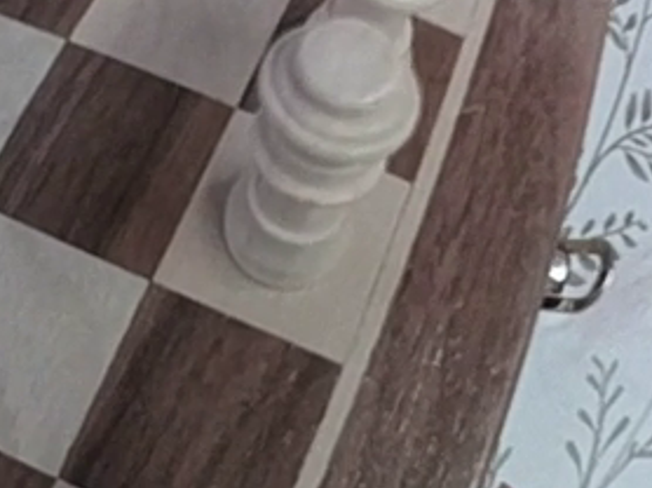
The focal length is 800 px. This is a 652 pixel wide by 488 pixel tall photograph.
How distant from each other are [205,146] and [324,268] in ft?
0.087

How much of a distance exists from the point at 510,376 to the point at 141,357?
0.054 meters

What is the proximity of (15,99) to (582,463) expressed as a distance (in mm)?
116

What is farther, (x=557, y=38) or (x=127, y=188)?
(x=557, y=38)

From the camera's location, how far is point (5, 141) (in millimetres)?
113

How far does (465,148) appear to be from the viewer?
12.7 cm

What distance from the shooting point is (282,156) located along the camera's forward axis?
80mm

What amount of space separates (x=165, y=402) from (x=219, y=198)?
31mm

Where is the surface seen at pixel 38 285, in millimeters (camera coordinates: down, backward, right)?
(6, -107, -40)

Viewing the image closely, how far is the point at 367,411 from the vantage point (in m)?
0.111

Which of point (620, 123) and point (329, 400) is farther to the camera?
point (620, 123)

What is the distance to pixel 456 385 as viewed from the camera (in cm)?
11.4

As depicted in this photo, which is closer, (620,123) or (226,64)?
(226,64)

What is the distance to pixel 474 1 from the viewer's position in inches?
5.42

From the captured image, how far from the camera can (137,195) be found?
114mm

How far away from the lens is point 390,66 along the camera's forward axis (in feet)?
0.239

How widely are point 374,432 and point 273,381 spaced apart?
0.63 inches

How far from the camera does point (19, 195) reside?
0.111 meters

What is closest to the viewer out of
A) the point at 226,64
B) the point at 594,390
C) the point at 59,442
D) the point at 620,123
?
the point at 59,442

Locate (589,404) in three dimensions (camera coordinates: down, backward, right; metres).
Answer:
(0.030, -0.143, 0.050)

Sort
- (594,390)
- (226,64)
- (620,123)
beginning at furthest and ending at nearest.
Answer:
(620,123) > (594,390) > (226,64)

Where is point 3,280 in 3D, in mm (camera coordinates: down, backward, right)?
(5, -106, -45)
